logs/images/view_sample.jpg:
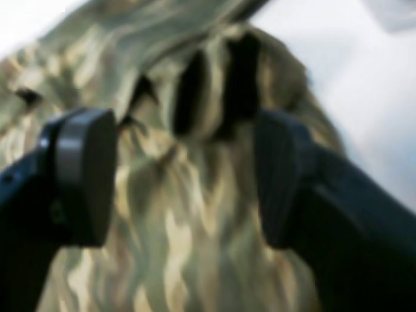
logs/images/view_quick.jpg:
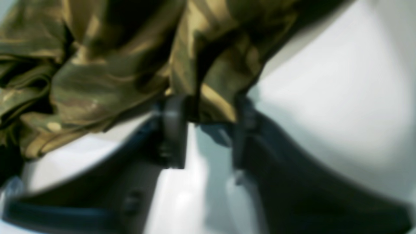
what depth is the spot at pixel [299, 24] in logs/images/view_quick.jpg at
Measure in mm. 106
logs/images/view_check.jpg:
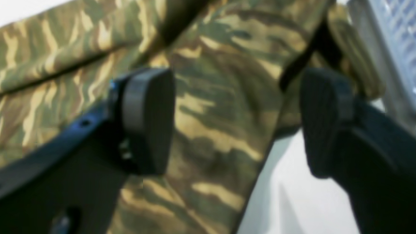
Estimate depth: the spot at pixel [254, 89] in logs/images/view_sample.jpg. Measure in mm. 179
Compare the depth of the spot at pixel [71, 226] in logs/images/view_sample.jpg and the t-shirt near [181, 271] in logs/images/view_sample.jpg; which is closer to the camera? spot at pixel [71, 226] in logs/images/view_sample.jpg
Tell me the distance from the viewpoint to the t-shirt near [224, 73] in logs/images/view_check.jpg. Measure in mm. 226
